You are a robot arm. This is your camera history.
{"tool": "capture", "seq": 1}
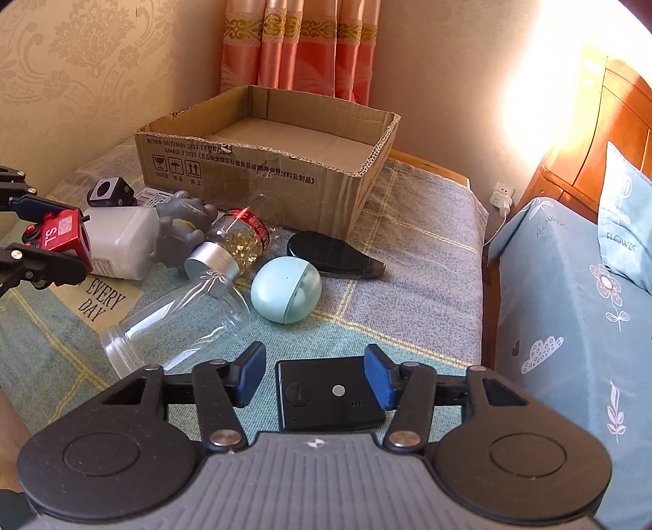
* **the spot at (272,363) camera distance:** 8 in.
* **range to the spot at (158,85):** 17 in.
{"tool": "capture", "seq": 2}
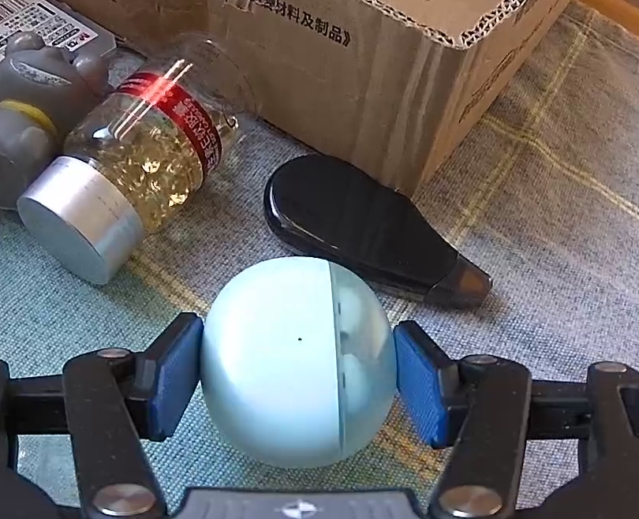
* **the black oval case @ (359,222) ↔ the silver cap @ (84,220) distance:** 4 in.
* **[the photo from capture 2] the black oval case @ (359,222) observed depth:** 8 in.
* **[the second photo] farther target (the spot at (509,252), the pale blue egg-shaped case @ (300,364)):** The spot at (509,252).
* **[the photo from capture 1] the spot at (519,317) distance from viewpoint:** 26 in.
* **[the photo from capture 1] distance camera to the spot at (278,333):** 9 in.
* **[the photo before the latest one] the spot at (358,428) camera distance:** 7 in.
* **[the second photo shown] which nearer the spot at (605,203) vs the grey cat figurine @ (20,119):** The grey cat figurine @ (20,119).
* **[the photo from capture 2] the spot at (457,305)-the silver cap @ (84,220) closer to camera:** The silver cap @ (84,220).
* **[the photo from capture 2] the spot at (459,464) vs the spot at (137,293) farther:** The spot at (137,293).
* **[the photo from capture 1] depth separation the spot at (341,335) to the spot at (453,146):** 29 in.
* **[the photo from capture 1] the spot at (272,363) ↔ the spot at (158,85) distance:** 22 in.
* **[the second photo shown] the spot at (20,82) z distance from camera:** 7 in.
